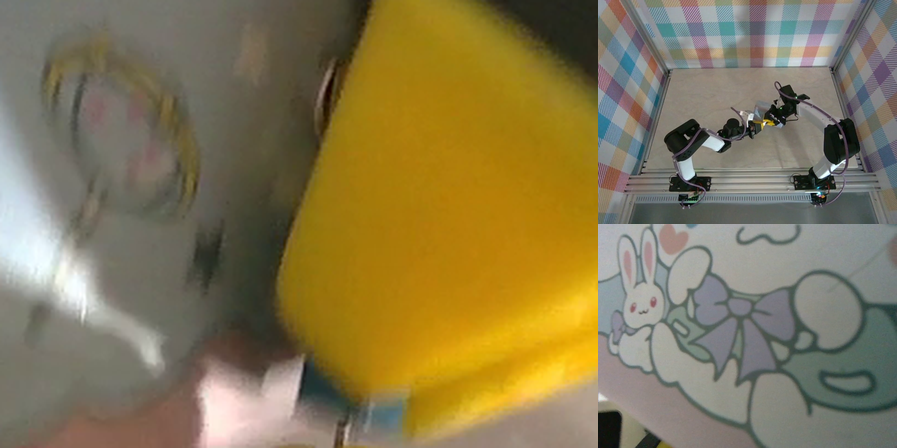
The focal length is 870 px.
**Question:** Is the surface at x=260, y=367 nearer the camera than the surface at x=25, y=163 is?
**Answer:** No

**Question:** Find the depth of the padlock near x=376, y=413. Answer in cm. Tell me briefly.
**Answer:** Roughly 9.0 centimeters from the viewpoint.

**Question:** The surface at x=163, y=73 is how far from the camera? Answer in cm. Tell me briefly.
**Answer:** Roughly 8.0 centimeters.

